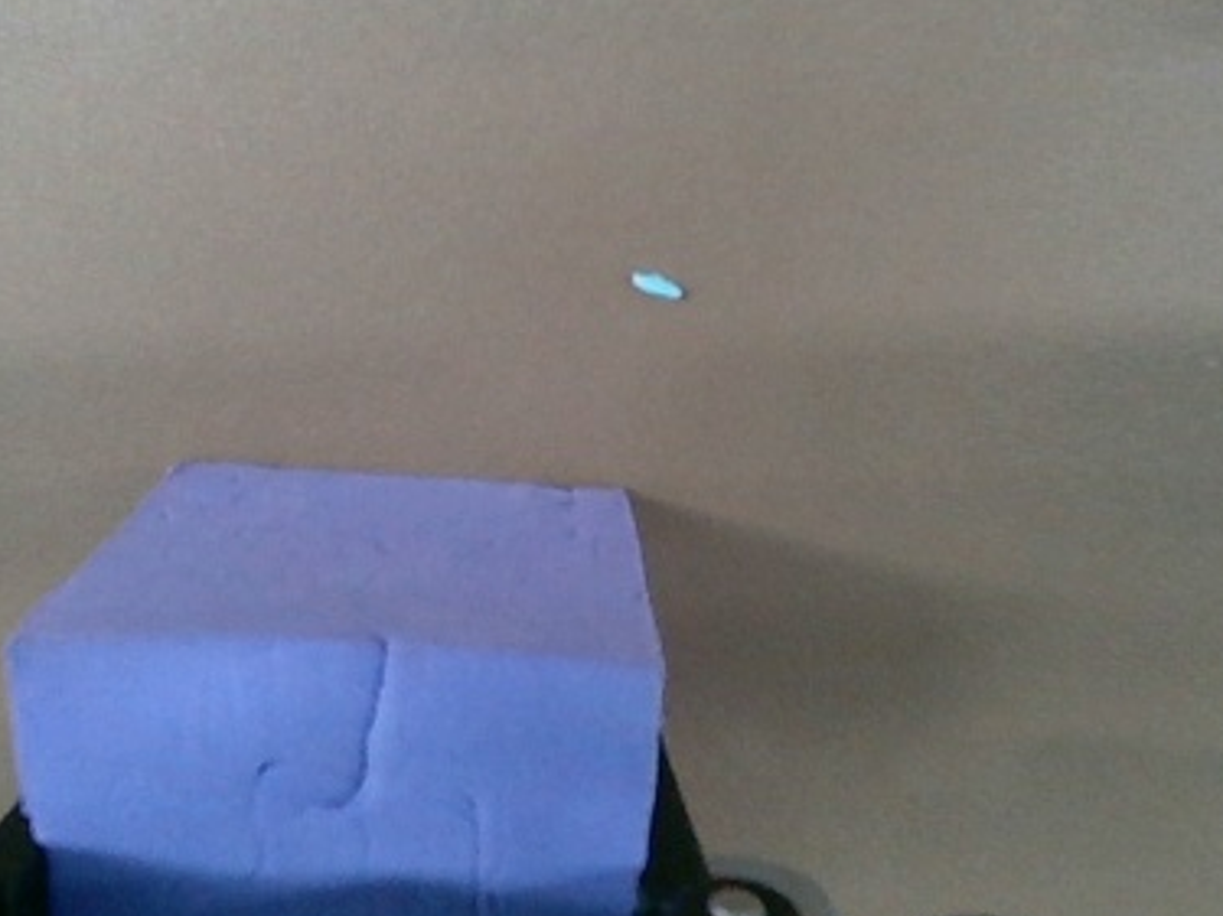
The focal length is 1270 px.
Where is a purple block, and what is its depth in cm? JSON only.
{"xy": [340, 715], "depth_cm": 11.7}
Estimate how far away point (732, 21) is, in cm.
15.2
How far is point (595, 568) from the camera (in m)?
0.14
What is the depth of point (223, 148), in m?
0.16
